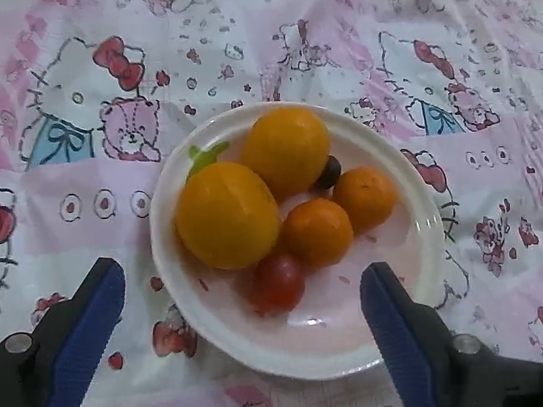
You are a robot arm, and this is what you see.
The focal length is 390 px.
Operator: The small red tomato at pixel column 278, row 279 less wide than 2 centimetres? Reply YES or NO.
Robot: NO
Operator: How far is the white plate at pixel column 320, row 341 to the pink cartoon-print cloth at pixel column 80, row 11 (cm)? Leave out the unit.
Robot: 34.6
